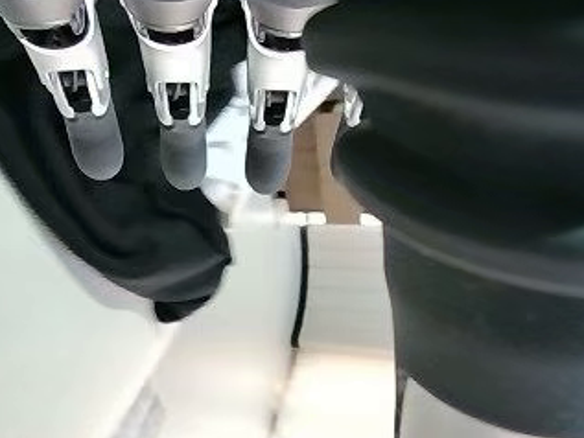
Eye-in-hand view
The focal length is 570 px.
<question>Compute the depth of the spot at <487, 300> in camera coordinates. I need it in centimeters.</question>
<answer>about 6.7 centimeters</answer>
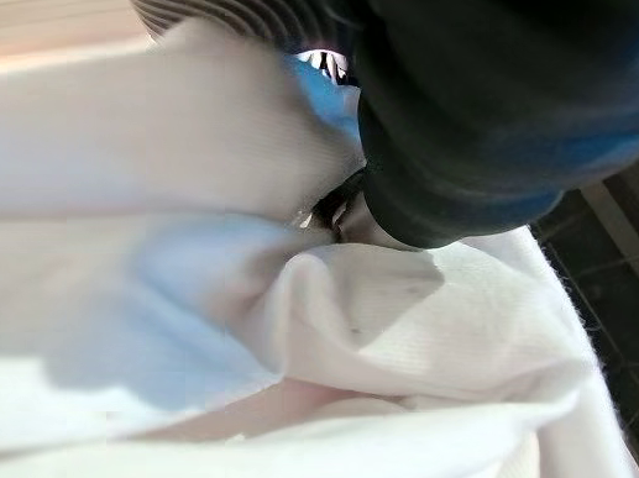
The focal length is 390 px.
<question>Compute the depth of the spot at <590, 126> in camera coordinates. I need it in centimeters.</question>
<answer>about 5.4 centimeters</answer>
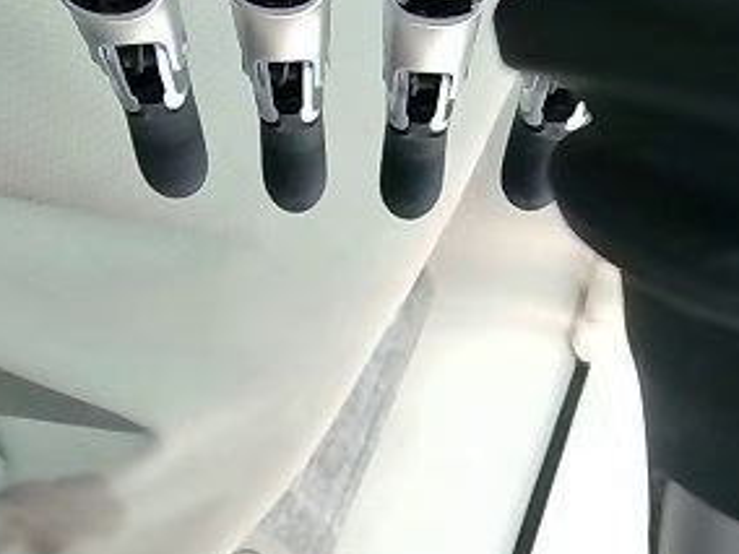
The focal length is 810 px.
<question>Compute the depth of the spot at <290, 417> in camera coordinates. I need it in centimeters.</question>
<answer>about 40.8 centimeters</answer>
